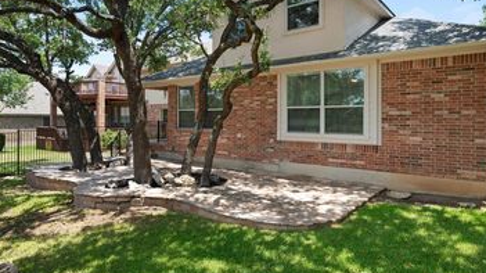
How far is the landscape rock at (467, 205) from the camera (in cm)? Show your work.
Edge pixels: (457, 204), (477, 205)
Actual size ~ 37.2 cm
Apparent size = sqrt((477 - 457)**2 + (205 - 204)**2) = 20 px
Focal length ~ 350 px
Depth = focal length * actual size / apparent size = 350 * 37.2 / 20 = 651.0 cm
